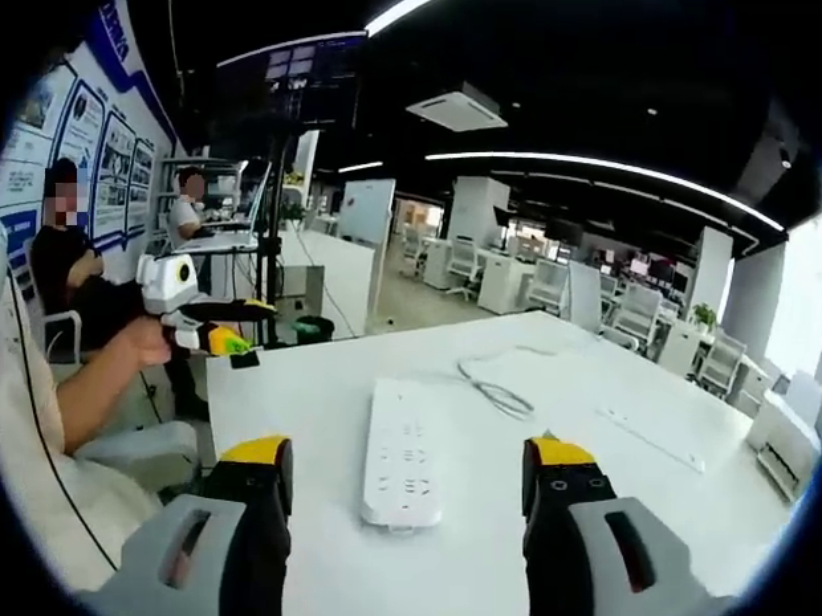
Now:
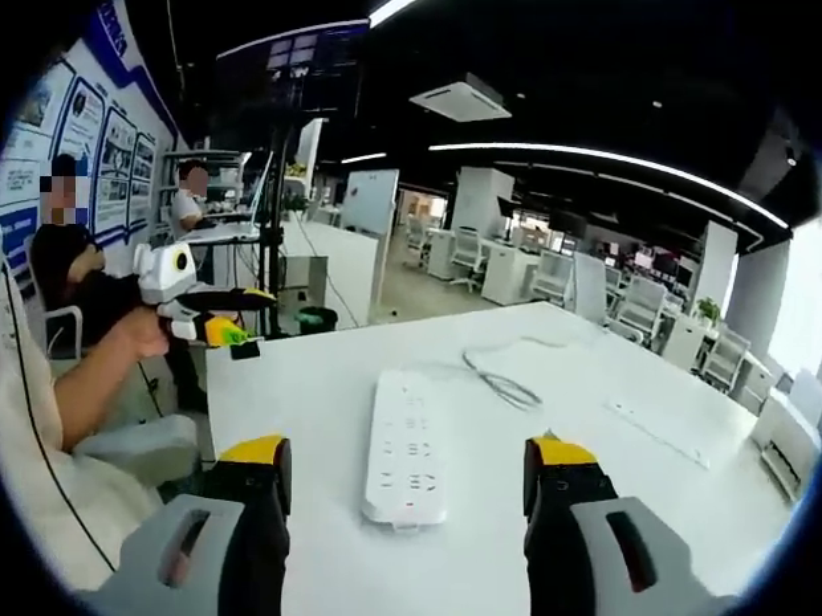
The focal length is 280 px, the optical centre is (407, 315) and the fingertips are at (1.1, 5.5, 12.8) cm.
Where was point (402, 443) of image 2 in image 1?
[398, 449]
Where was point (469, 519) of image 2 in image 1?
[465, 522]
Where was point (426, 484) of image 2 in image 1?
[420, 488]
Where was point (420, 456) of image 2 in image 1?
[416, 462]
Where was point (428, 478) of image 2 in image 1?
[423, 483]
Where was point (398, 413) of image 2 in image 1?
[394, 421]
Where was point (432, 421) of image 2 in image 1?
[427, 429]
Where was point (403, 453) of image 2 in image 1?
[399, 459]
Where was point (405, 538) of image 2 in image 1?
[399, 540]
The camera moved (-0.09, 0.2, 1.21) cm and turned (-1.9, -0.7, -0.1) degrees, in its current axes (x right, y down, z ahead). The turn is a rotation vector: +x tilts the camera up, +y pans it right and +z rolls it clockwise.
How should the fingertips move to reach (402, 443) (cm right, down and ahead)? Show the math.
In image 1: (398, 449)
Lens distortion: small
Without the rotation = (398, 449) rotated by (1.9, 0.7, 0.1) degrees = (401, 438)
Disparity in y = 438 - 443 = -5 px, too small to triangulate
Estimated depth ≈ 25.9 cm
Right of the camera ≈ -0.5 cm
Down from the camera ≈ 12.7 cm
Offset = (right, down, depth) - fingertips = (-0.5, 12.7, 25.9) - (1.1, 5.5, 12.8) = (-1.6, 7.2, 13.1) cm
Between the fingers? no
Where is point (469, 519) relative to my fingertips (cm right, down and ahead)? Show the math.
In image 1: (465, 522)
Lens distortion: too large to triangulate
Estimated depth ≈ 20.9 cm
Right of the camera ≈ 5.9 cm
Down from the camera ≈ 19.4 cm
Offset = (right, down, depth) - fingertips = (5.9, 19.4, 20.9) - (1.1, 5.5, 12.8) = (4.8, 13.9, 8.1) cm
Between the fingers? no
